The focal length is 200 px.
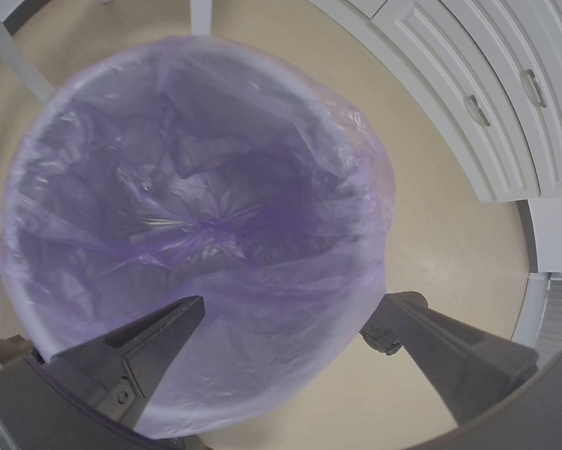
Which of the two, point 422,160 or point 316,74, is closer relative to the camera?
point 316,74

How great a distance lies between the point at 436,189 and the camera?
48.1 centimetres

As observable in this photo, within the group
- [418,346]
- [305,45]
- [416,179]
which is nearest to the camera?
[418,346]

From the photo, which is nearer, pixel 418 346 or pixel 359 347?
pixel 418 346

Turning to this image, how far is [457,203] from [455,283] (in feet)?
0.889

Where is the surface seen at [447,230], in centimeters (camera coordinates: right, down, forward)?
(51.5, 3.1, 49.4)

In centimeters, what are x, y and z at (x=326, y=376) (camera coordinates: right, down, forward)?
(9.5, 33.7, 37.3)

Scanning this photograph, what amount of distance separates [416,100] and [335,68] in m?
0.311

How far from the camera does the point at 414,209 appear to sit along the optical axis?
0.447 m

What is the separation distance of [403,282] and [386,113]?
1.451 feet

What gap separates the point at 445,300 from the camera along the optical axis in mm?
496

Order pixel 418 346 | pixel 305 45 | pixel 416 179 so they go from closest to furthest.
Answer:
pixel 418 346, pixel 305 45, pixel 416 179

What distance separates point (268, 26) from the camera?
34.1 centimetres

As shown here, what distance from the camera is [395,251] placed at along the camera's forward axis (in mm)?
423

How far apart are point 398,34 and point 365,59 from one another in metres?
0.124

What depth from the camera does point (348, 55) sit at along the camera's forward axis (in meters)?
0.405

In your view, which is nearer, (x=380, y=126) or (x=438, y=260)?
(x=380, y=126)

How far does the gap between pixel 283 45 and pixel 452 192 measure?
679 mm

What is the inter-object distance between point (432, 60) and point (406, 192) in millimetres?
381

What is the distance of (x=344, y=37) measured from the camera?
0.405 m

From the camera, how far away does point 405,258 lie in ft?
1.423

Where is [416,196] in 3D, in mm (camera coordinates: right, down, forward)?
(363, -68, 451)

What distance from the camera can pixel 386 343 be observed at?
0.238 meters
